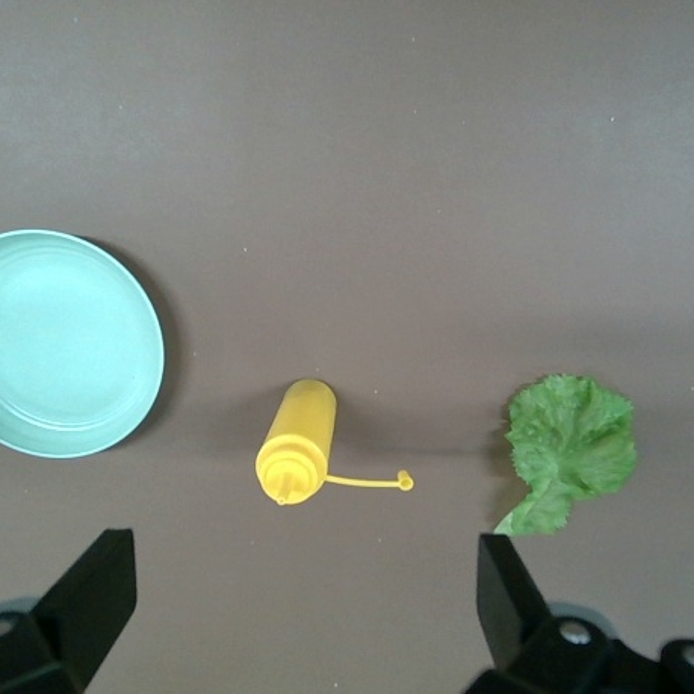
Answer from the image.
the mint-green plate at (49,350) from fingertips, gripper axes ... Left 24.8 cm; up 0.5 cm; forward 34.9 cm.
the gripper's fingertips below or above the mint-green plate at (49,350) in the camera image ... Below.
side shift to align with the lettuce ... Right 20.8 cm.
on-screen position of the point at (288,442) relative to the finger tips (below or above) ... Above.
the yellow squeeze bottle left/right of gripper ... Left.
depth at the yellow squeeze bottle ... 37.3 cm.
